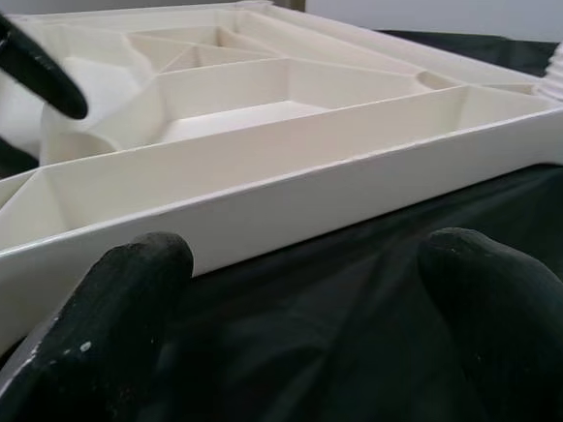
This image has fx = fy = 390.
<question>From where the camera stands, is the surface at 60,213 or the surface at 528,370 closer? Answer in JSON.</question>
<answer>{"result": "surface at 528,370"}</answer>
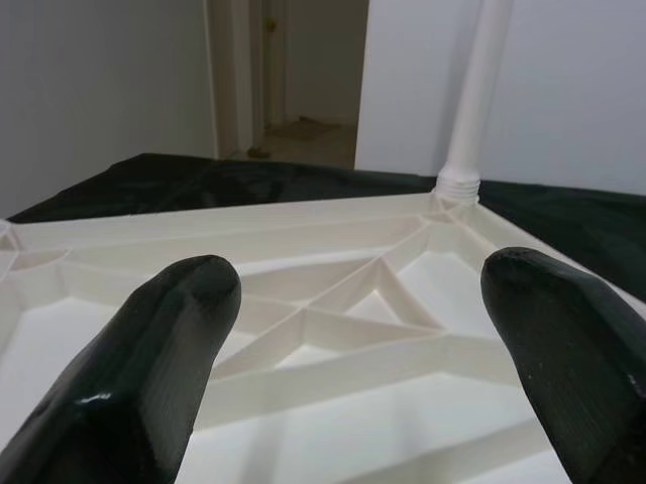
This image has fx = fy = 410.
<question>From where the camera stands, is the surface at 324,397 or the surface at 6,242 closer? Answer in JSON.</question>
<answer>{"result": "surface at 324,397"}</answer>
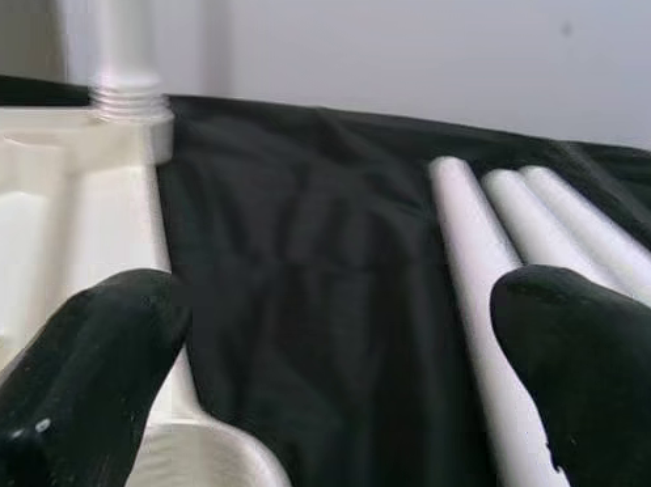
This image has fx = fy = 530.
<question>From where the camera stands, is the surface at 186,172 or the surface at 277,20 closer? Answer in JSON.</question>
<answer>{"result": "surface at 186,172"}</answer>
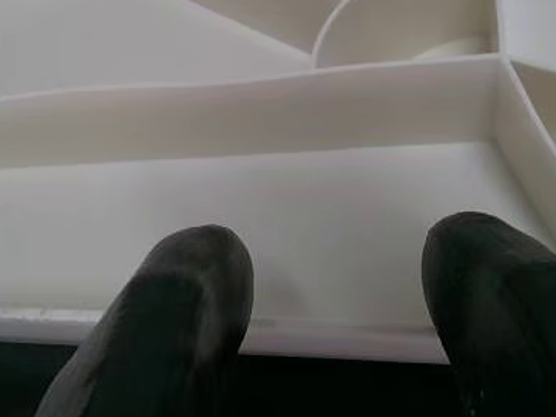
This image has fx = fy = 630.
<question>From where the camera stands, is the surface at 224,346 or the surface at 406,138 closer? Answer in JSON.</question>
<answer>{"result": "surface at 224,346"}</answer>
